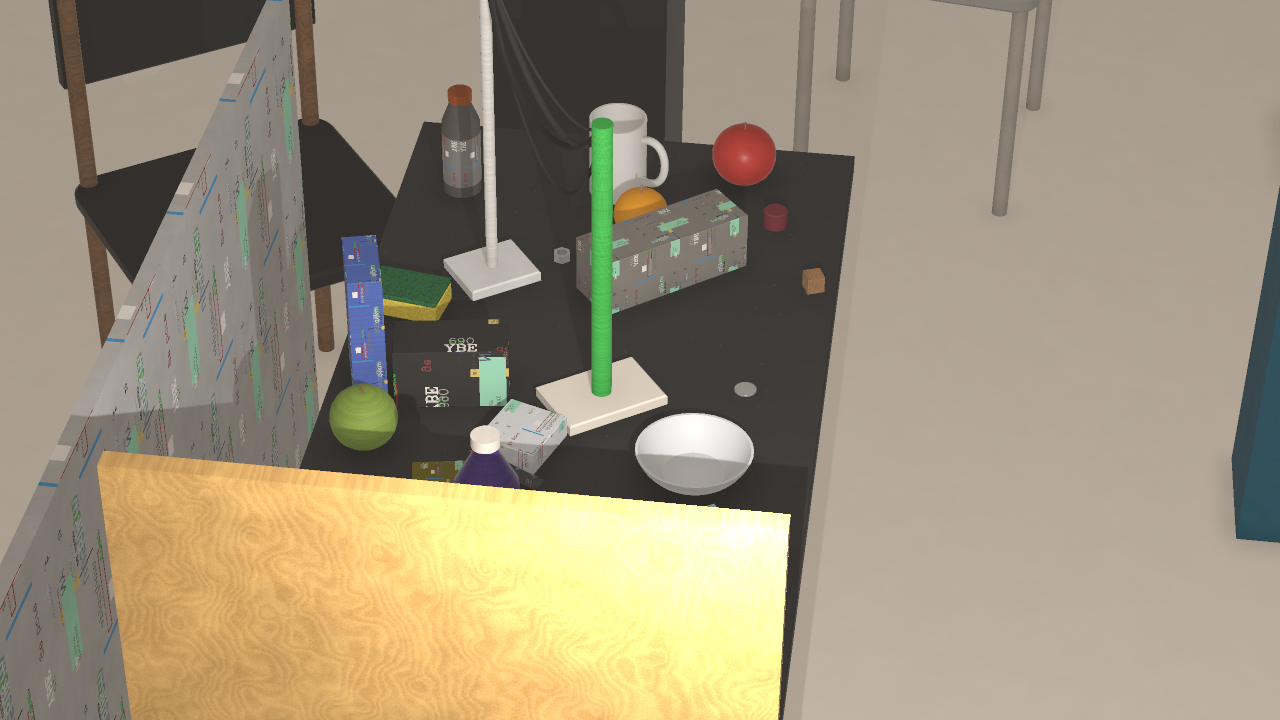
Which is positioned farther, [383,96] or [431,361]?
[383,96]

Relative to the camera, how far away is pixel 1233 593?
4.394 m

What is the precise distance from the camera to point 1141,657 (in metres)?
4.276

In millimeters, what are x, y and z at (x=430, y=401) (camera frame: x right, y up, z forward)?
(-238, -47, 3206)

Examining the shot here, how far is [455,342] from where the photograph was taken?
3181 millimetres

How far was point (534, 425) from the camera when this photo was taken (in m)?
3.143

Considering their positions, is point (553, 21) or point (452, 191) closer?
point (452, 191)

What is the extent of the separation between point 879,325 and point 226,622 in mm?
2608

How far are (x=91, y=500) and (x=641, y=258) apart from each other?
2.443 ft

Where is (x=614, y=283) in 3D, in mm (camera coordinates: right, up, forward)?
(-30, 90, 3332)

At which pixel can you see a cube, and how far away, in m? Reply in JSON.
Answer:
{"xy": [813, 281], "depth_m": 3.385}

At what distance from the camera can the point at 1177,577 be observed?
4.423 m

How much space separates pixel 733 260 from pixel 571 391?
32.3cm

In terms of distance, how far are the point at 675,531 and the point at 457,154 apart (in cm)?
126.3

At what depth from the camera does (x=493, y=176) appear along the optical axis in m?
3.327

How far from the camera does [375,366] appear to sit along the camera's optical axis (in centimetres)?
317.8

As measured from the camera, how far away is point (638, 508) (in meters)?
2.344

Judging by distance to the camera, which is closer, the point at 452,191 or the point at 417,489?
the point at 417,489
